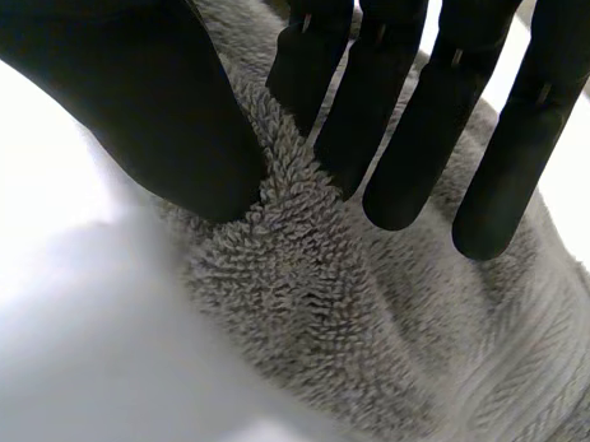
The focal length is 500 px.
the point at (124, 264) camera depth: 20 cm
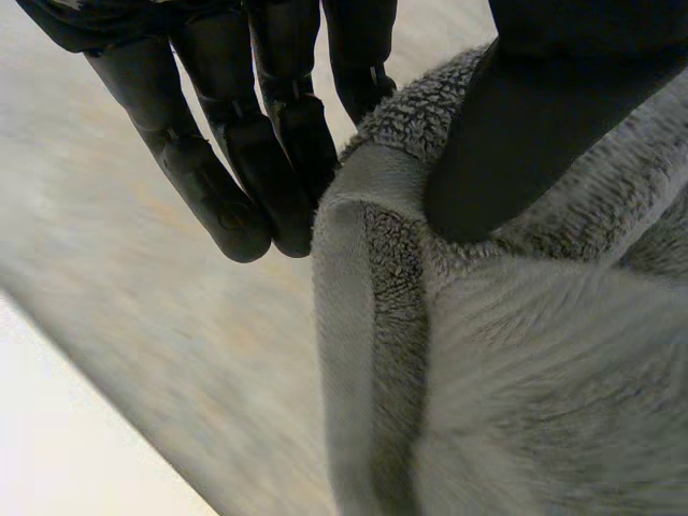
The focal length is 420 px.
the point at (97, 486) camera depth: 51 cm
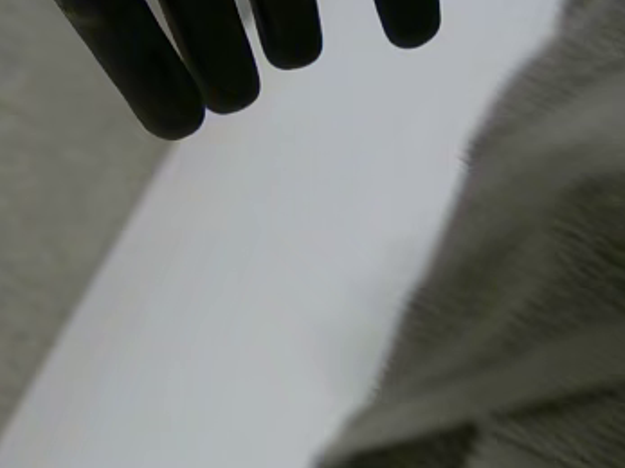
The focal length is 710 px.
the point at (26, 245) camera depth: 61 cm
